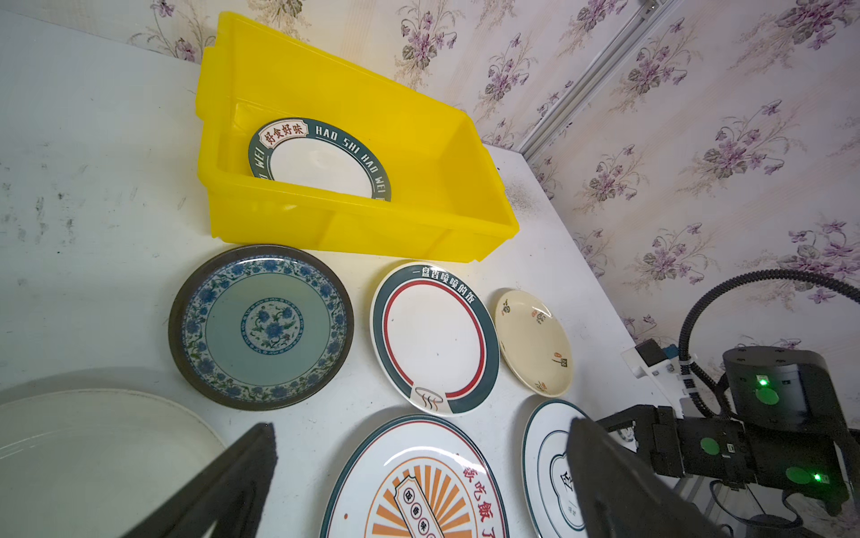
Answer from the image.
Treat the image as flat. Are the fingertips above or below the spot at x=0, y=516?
above
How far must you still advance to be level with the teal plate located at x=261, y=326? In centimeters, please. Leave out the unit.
17
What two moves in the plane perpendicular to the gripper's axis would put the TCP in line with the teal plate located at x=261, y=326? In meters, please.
left by 0.15, down by 0.09
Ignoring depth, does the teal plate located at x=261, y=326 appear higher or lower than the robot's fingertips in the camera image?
higher
